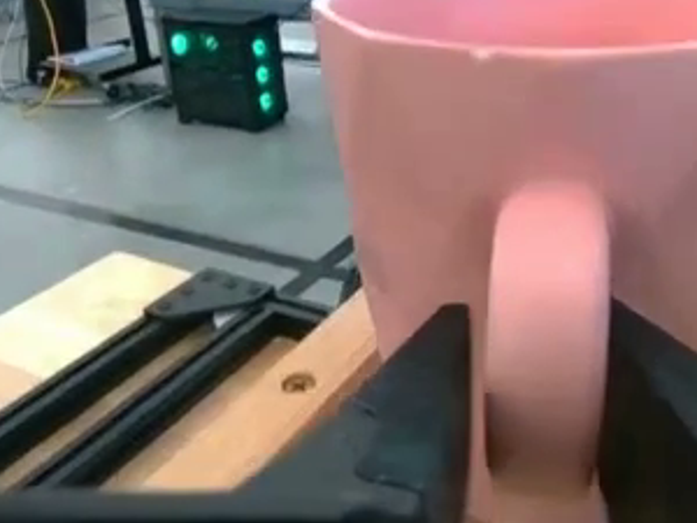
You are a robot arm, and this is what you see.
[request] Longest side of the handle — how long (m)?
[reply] About 0.04 metres.
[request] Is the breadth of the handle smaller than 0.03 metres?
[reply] Yes.
